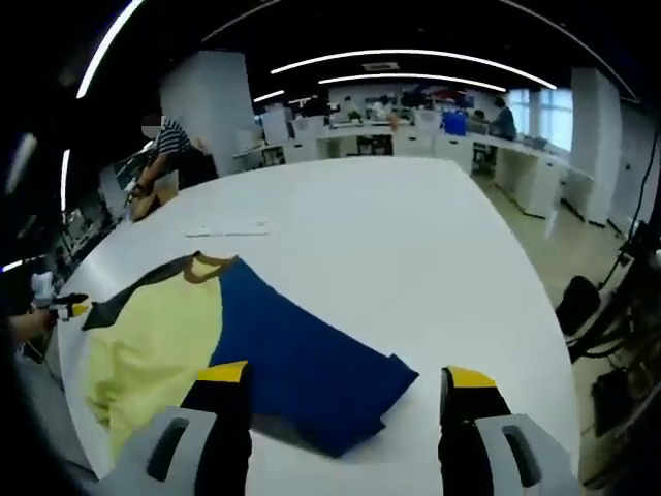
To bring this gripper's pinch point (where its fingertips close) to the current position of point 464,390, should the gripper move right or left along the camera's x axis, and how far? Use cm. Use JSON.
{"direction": "right", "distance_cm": 4.1}

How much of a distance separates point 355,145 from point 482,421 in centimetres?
464.5

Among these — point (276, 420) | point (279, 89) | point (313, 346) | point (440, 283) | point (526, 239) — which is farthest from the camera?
point (279, 89)

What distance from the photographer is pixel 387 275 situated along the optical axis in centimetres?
27.0

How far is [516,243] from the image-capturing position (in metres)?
0.29

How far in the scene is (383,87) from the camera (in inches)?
147.58

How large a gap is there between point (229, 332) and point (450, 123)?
235.2 cm

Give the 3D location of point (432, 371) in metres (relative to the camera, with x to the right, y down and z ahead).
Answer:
(0.080, 0.094, 0.166)

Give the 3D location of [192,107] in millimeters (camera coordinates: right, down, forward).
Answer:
(-1766, -1865, 1635)

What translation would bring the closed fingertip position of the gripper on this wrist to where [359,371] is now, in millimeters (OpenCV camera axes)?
(4, 31, 35)

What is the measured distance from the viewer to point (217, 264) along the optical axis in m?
0.34

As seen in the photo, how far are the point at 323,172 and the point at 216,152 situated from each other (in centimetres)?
232.6

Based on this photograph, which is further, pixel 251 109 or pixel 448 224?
pixel 251 109

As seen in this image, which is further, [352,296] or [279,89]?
[279,89]

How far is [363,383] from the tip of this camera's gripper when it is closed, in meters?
0.04

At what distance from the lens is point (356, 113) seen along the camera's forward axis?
425.6 cm

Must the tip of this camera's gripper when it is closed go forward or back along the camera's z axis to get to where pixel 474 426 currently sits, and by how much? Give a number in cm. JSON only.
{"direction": "back", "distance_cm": 7.9}

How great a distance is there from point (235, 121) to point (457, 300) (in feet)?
10.85

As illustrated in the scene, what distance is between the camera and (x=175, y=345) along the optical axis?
0.19 m

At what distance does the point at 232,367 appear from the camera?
9.0 centimetres

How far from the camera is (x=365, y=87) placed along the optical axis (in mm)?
3835

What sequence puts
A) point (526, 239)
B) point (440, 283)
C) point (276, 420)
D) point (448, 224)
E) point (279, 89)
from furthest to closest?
point (279, 89) → point (526, 239) → point (448, 224) → point (440, 283) → point (276, 420)

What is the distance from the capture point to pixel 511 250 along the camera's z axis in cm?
27.7

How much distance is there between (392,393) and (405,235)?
252 mm

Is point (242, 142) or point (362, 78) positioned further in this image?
point (362, 78)

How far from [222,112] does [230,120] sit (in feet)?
0.62

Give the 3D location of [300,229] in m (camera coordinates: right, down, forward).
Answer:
(-0.075, -0.064, 0.391)
